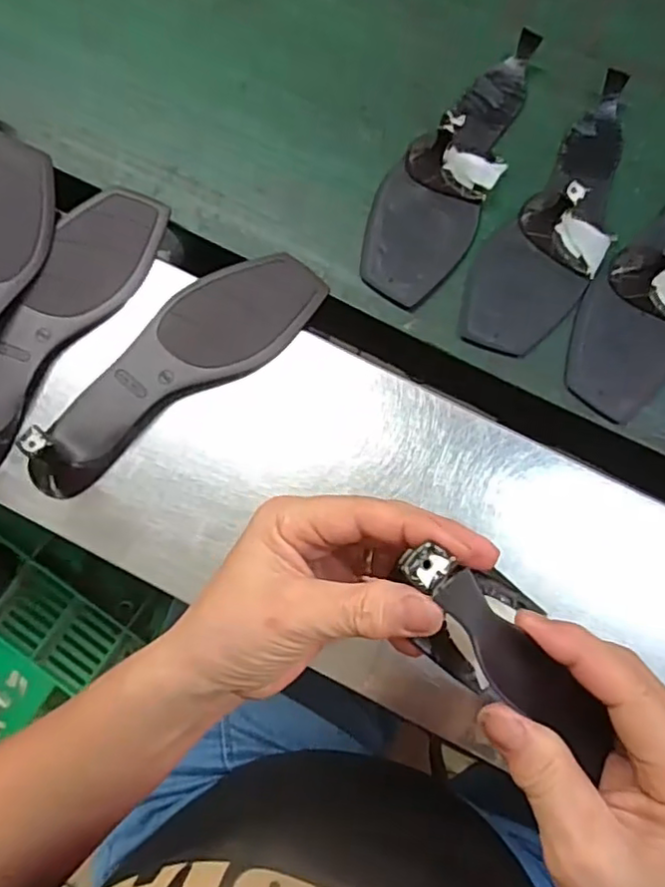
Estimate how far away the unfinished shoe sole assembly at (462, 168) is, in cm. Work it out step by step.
Edges: (523, 28), (388, 299)
Physical span ≈ 22.0 cm
Span in pixels = √((523 - 388)² + (299 - 28)²) = 303 px
Focal length ≈ 630 px
Distance = focal length × physical span / span in pixels = 630 × 22.0 / 303 = 45.7 cm
